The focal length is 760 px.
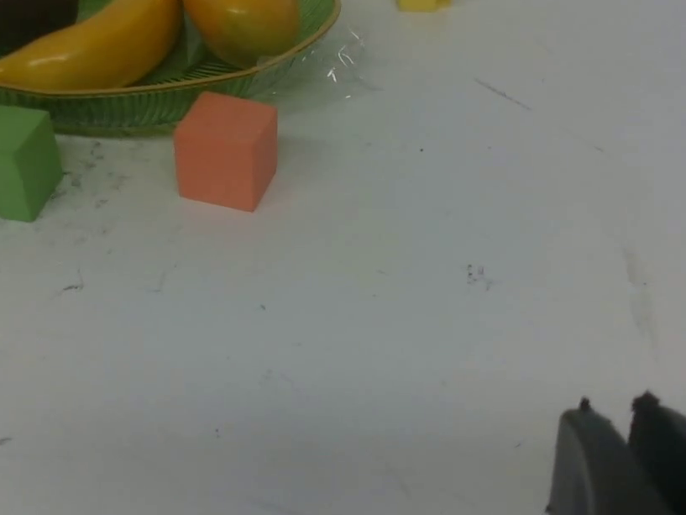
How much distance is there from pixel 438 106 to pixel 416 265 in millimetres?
128

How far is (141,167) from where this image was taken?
356 mm

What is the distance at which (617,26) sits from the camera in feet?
1.63

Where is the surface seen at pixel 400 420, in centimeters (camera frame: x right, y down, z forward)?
(2.0, 5.6, 26.1)

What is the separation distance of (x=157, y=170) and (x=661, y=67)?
301 millimetres

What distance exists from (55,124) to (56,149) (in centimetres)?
2.4

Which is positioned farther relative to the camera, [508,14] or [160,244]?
[508,14]

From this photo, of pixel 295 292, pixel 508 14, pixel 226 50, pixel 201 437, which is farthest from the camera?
pixel 508 14

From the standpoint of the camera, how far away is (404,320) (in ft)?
0.97

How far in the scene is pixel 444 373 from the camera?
10.94 inches

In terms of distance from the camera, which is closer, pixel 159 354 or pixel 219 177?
pixel 159 354

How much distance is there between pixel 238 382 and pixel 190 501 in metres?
0.05

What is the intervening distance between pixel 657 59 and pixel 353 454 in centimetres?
33.8

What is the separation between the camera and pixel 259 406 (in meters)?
0.26

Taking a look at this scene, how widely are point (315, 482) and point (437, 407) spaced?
52 mm

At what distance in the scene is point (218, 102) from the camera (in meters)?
0.34

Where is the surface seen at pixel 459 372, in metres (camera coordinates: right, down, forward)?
(0.043, 0.042, 0.279)

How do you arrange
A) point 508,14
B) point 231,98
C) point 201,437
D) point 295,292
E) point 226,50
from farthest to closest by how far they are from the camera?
1. point 508,14
2. point 226,50
3. point 231,98
4. point 295,292
5. point 201,437

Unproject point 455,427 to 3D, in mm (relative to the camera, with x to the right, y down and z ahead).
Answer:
(38, 58, 260)

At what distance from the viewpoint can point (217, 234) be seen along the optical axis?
32.5 centimetres

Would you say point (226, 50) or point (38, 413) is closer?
point (38, 413)

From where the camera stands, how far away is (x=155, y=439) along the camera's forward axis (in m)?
0.25

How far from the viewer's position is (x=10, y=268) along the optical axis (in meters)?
0.30
